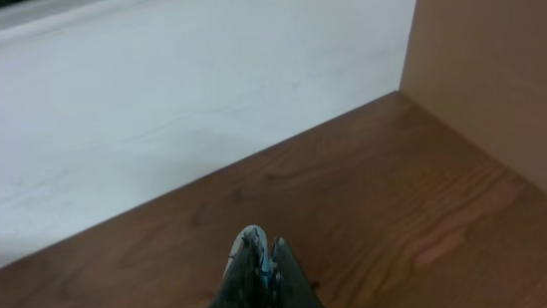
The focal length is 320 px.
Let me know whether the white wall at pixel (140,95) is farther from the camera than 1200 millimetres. No
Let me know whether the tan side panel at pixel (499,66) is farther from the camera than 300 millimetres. Yes
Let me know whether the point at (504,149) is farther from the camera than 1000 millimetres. No
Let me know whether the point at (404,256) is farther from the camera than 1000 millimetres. No
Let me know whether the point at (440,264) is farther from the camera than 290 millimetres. Yes
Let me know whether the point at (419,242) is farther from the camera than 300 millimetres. Yes
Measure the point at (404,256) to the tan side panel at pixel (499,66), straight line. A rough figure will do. Approx. 352 millimetres
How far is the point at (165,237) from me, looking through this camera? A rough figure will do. Approx. 575 millimetres
